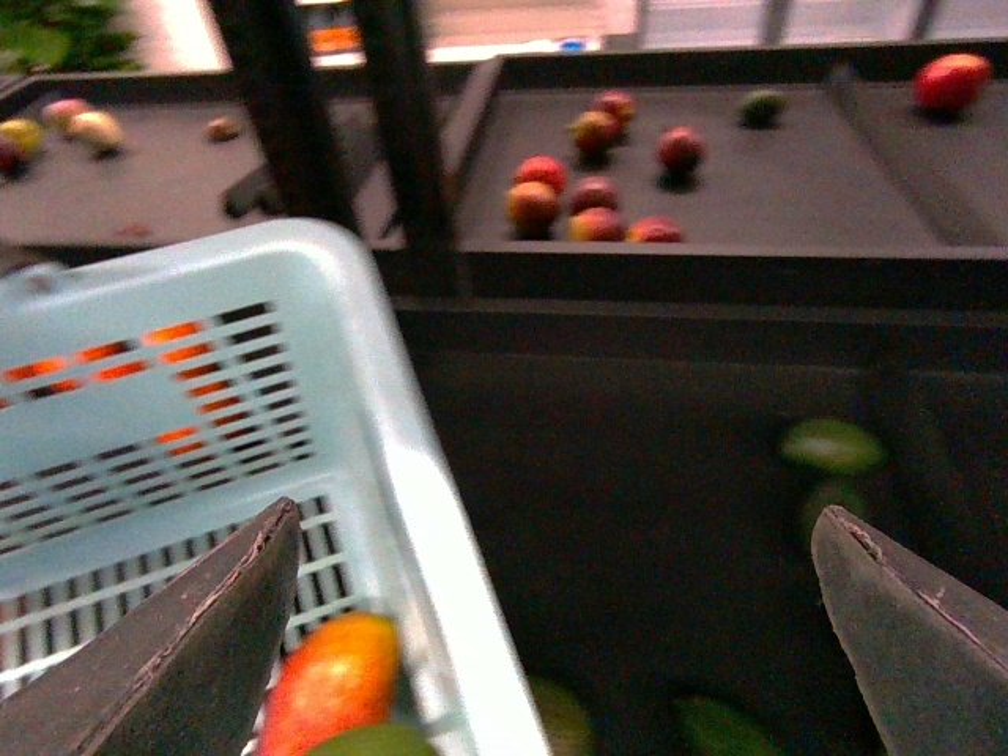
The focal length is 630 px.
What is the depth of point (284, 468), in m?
0.40
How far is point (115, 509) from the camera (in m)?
0.37
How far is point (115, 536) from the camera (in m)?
0.38
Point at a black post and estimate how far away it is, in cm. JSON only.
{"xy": [263, 35], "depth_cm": 61.0}
